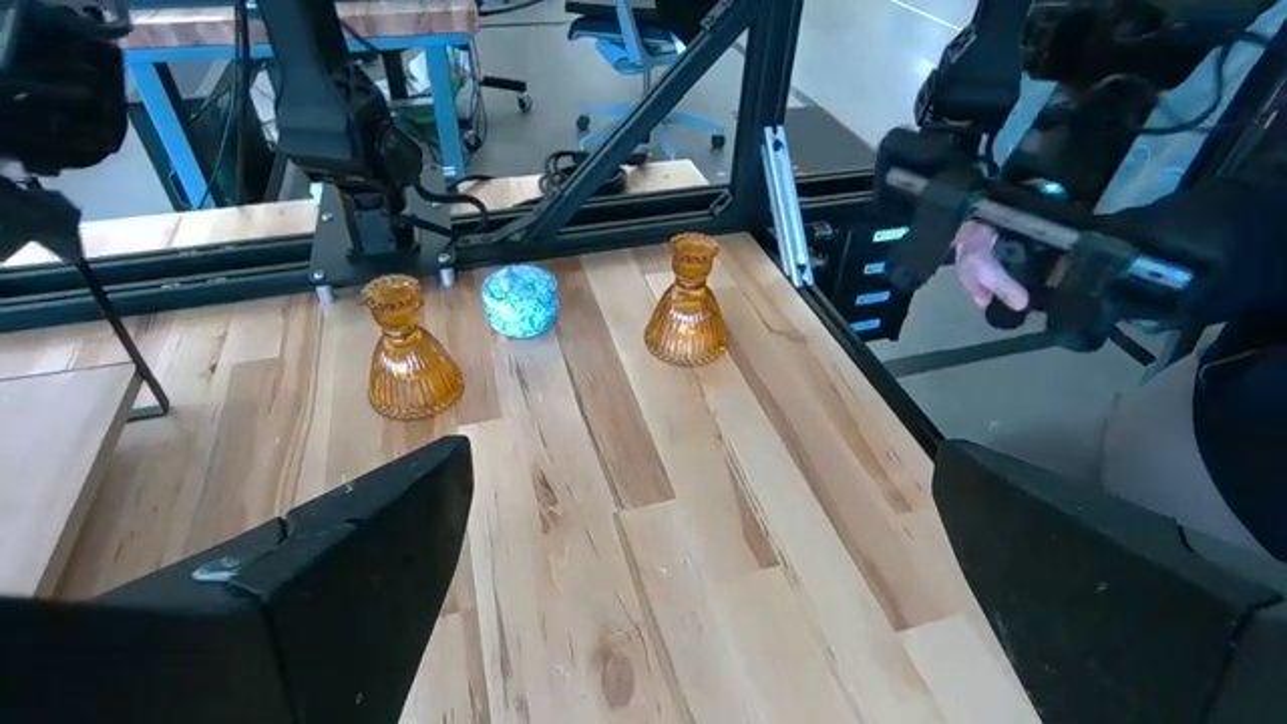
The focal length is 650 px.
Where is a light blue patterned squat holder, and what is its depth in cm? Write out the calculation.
Location: (519, 288)
Endpoints: (483, 301), (558, 301)
Apparent size = 558 - 483 = 75 px
True size ≈ 6.0 cm
Depth = focal length · true size / apparent size = 650 · 6.0 / 75 = 52.0 cm
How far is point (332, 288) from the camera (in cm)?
58.3
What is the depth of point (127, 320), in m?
0.55
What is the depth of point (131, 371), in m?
0.44
